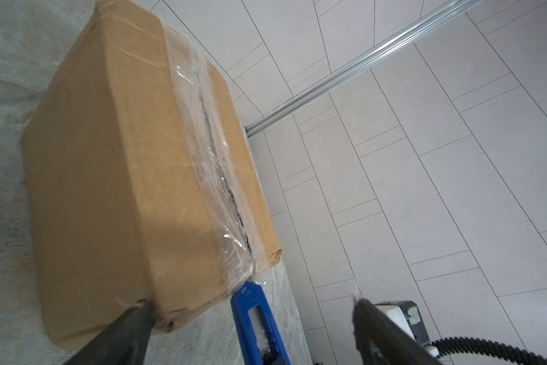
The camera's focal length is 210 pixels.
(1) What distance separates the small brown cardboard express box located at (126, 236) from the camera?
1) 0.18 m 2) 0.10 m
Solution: 2) 0.10 m
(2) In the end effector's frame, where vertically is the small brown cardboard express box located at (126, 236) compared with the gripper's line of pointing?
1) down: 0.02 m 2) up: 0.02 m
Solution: 2) up: 0.02 m
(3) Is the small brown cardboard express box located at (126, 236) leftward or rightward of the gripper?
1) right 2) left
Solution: 2) left
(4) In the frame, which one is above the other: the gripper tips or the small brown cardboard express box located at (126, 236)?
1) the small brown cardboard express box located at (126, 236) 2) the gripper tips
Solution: 1) the small brown cardboard express box located at (126, 236)
